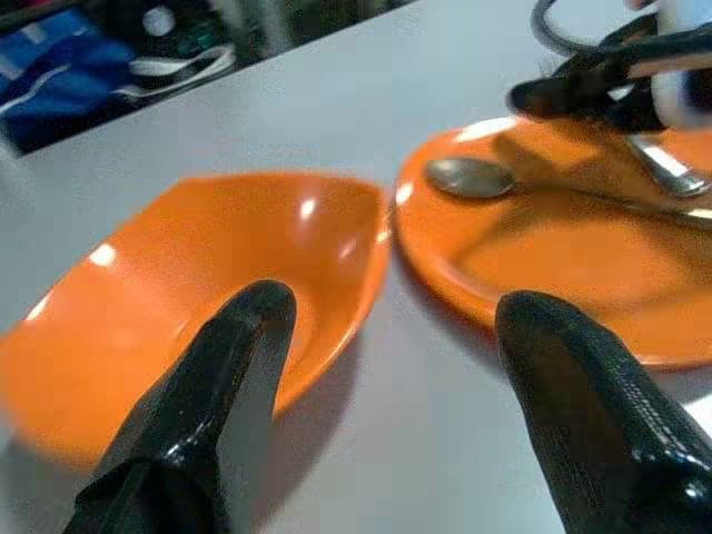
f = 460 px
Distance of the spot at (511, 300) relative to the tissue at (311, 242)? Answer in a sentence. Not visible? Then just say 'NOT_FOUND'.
NOT_FOUND

What depth would a depth sensor at the camera report for the spot at (607, 264)? Answer in a sentence.
I'd estimate 9.1 inches.

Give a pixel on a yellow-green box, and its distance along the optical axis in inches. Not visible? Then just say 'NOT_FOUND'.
NOT_FOUND

Need depth of the bowl at (199, 289) from the camera. Tell me briefly. Not visible? Then just say 'NOT_FOUND'.
Close to 11.2 inches.

How far back from the lens is the spot at (556, 300)? Tell me briefly.
Roughly 3.4 inches.

